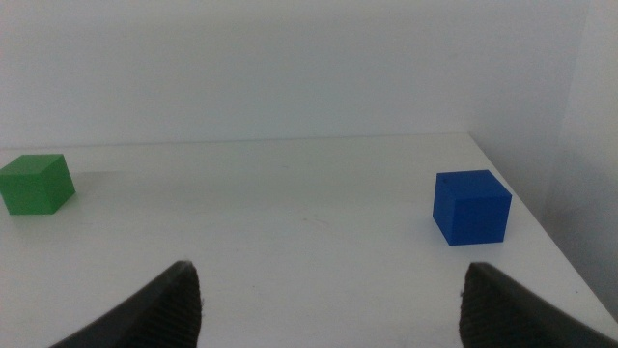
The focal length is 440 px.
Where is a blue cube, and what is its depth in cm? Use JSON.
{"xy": [473, 197], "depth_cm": 37.6}
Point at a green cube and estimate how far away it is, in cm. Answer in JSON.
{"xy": [37, 188], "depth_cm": 47.7}
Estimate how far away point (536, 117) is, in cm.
63.6
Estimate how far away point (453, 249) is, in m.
0.40
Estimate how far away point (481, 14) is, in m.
0.57
